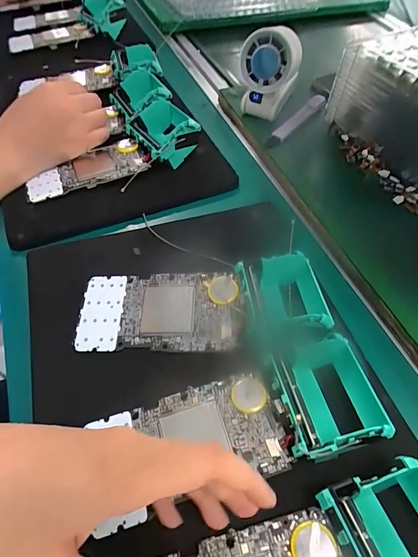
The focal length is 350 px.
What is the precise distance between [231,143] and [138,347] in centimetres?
31.0

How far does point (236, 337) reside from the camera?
25.9cm

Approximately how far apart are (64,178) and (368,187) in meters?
0.34

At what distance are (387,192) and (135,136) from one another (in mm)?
289

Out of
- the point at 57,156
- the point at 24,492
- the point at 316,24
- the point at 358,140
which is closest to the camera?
the point at 24,492

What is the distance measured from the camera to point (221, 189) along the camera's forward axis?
1.295 ft

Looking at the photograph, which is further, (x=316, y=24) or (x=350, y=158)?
(x=316, y=24)

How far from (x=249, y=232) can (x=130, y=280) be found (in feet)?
0.51

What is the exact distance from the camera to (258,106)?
442mm

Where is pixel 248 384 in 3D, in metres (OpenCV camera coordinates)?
(0.028, 0.075, 0.247)

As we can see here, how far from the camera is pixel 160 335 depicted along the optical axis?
0.27 metres

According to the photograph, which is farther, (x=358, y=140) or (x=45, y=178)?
(x=358, y=140)

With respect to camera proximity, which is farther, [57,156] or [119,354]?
[57,156]

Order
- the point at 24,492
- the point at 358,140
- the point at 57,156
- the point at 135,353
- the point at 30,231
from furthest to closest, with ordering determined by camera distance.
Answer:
1. the point at 358,140
2. the point at 57,156
3. the point at 30,231
4. the point at 135,353
5. the point at 24,492

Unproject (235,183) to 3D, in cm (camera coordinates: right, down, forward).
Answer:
(3.1, -11.0, 40.1)

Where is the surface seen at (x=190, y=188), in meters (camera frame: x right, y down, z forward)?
(-0.021, -0.100, 0.386)

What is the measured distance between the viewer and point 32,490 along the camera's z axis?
0.13 metres

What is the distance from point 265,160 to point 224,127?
101 millimetres

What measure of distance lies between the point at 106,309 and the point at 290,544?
0.20 metres

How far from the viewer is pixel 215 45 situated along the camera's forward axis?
688mm

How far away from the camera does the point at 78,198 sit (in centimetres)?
37.2

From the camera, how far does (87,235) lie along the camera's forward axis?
0.35m

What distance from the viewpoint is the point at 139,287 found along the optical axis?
0.29 metres
